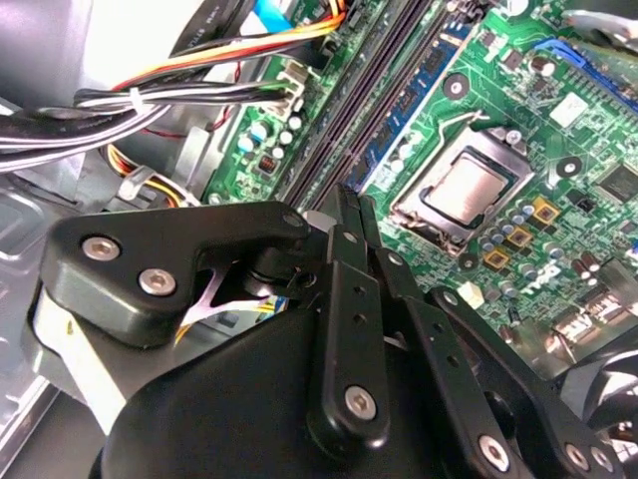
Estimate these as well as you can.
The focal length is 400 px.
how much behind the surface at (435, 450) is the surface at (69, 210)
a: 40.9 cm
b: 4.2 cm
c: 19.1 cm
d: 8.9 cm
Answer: d
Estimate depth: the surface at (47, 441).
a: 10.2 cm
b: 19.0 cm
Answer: b
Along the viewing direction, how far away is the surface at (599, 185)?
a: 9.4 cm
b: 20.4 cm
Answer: b
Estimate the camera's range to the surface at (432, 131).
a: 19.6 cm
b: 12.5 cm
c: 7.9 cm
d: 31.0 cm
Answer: a
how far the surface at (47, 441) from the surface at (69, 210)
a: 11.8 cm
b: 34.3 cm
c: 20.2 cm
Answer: a
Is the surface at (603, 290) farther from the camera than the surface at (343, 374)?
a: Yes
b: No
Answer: a
